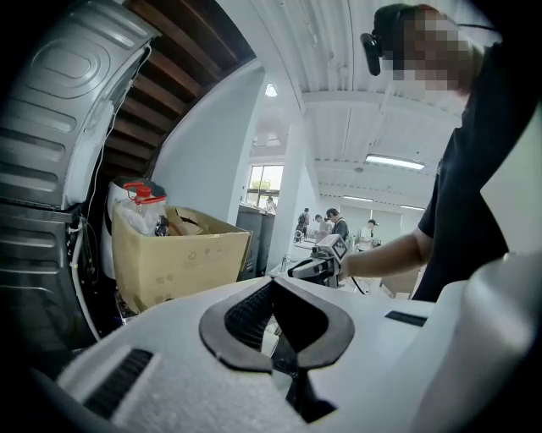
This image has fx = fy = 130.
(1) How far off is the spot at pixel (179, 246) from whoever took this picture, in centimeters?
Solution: About 32.6 cm.
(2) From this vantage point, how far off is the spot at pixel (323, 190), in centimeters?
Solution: About 481.0 cm from the camera.
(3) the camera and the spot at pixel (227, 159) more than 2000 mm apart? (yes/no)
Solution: No.
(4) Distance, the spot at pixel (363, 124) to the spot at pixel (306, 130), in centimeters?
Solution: Somewhere around 98.8 cm.
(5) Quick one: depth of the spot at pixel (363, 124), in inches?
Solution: About 60.3 in from the camera.
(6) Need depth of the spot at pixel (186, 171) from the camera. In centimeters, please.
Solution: 111.4 cm from the camera.
